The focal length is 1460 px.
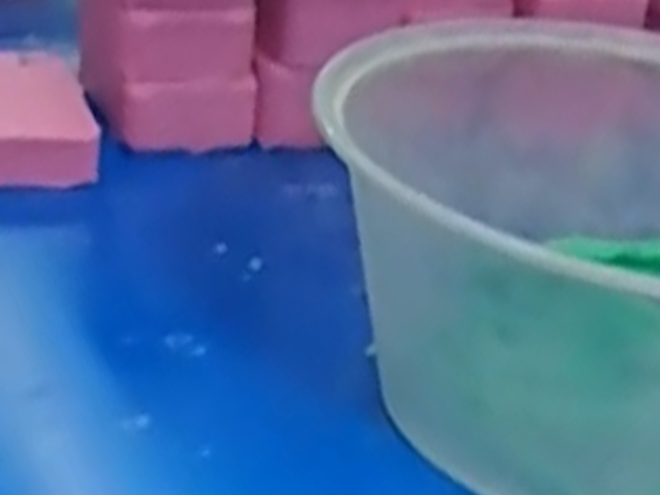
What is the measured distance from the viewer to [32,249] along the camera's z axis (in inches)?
16.64

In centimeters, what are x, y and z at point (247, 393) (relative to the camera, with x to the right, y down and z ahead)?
(-2.1, 3.7, 37.0)

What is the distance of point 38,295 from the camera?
0.397 meters

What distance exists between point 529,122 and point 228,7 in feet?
0.382

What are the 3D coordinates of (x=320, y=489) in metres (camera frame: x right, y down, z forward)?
(-0.002, 0.056, 0.336)

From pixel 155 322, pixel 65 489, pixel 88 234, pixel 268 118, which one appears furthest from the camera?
pixel 268 118

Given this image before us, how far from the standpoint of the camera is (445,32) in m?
0.408

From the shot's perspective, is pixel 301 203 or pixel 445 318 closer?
pixel 445 318

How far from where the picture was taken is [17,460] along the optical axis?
326mm

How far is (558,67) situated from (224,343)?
0.402 feet

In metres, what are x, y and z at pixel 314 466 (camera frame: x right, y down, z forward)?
(-0.004, 0.052, 0.344)

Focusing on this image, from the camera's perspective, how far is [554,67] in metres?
0.415

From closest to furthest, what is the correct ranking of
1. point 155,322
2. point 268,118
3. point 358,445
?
point 358,445 → point 155,322 → point 268,118

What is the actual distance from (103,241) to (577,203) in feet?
0.460

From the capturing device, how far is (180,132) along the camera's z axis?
498 mm

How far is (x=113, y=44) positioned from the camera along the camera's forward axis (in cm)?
47.7

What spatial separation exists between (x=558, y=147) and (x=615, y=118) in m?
0.018

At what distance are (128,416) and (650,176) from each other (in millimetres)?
167

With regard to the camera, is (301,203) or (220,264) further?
(301,203)

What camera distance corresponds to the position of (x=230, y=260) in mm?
428

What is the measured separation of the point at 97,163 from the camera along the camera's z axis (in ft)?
1.530

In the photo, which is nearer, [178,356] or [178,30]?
[178,356]

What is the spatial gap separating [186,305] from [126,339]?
0.082ft
